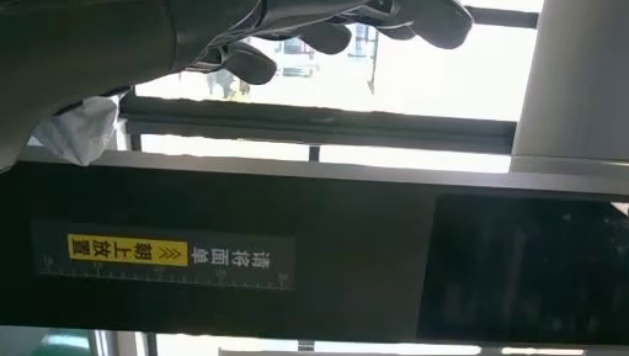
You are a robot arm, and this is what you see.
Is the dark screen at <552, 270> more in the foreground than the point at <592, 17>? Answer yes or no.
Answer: yes
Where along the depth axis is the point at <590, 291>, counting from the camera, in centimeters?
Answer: About 43.7 centimeters.
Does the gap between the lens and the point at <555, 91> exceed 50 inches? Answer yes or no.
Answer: yes
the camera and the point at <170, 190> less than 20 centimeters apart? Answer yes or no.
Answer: no
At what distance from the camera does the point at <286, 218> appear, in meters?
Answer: 0.415 meters from the camera.
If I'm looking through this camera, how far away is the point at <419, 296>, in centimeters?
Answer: About 43.8 centimeters.
